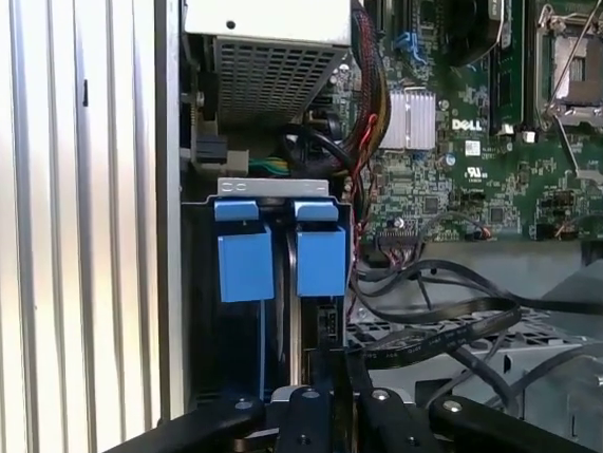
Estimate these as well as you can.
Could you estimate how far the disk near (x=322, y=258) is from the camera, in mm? approx. 169 mm
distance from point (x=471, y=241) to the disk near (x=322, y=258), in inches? approx. 8.1 in
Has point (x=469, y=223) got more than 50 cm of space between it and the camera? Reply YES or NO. NO
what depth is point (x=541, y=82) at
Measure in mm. approx. 340 mm
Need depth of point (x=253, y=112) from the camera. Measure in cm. approx. 25.2 cm
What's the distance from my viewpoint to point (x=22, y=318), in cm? approx. 28.4 cm
